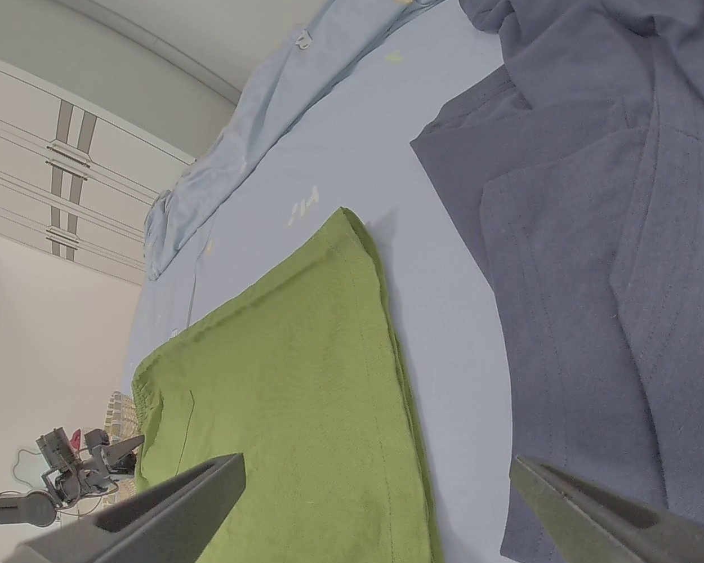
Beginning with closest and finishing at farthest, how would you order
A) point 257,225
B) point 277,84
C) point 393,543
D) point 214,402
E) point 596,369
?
point 596,369
point 393,543
point 214,402
point 257,225
point 277,84

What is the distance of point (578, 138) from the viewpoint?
0.120 meters

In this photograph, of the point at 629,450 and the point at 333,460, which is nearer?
the point at 629,450

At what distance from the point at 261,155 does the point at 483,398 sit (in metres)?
0.516

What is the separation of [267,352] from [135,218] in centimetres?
171.2

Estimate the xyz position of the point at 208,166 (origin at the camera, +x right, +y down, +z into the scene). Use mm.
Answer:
(-322, -261, 608)

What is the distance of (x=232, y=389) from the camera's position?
258 mm

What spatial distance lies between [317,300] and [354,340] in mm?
53

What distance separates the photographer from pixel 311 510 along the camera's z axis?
147mm

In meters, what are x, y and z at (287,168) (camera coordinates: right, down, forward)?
(-0.089, -0.156, 0.393)

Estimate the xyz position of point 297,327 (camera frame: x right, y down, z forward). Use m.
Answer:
(-0.043, 0.036, 0.228)

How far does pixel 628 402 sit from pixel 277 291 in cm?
25.3

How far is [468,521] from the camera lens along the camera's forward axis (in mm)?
100

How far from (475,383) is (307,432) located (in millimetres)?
116

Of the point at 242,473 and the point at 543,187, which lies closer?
the point at 242,473

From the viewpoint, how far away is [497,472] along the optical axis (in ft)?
0.335

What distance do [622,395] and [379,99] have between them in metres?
0.335

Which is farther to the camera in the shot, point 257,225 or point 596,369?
point 257,225

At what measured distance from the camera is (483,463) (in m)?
0.108

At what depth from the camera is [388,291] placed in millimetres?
188

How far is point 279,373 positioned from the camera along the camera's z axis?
22.2 cm

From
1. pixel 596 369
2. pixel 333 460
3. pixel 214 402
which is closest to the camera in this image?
pixel 596 369

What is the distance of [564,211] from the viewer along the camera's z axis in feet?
0.390
